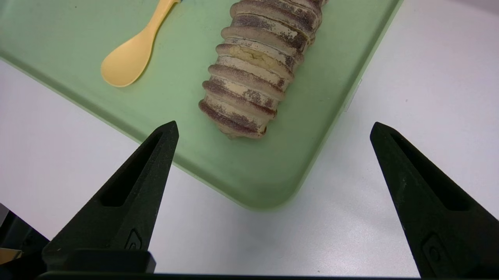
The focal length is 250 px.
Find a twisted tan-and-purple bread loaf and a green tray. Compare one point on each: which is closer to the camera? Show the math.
Twisted tan-and-purple bread loaf: pixel (269, 35), depth ≈ 17.8 cm
Green tray: pixel (61, 34), depth ≈ 26.6 cm
Depths: 17.8 < 26.6
Answer: twisted tan-and-purple bread loaf
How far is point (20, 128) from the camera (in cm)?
27.2
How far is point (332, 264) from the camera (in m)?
0.206
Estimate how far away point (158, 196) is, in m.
0.095
